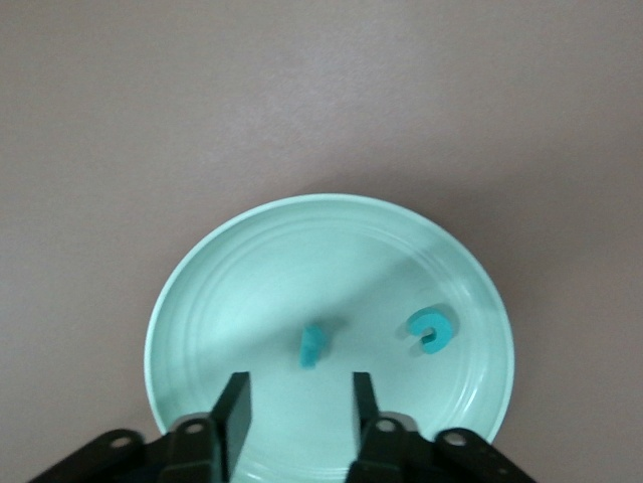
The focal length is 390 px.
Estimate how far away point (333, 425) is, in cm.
23.5
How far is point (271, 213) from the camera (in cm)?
20.0
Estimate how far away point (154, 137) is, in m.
0.21
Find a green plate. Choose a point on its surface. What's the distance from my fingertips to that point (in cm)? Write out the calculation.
Where the fingertips would meet: at (300, 393), depth: about 16.4 cm
Green plate: at (349, 264), depth: about 21.7 cm
Ahead = object depth - fingertip depth = 21.7 - 16.4 = 5.3 cm
Right of the fingertips: about 2.4 cm
Down from the fingertips: about -5.2 cm
Straight-line distance = sqrt(ahead^2 + right^2 + down^2) = sqrt(5.3^2 + 2.4^2 + (-5.2)^2) = 7.8 cm
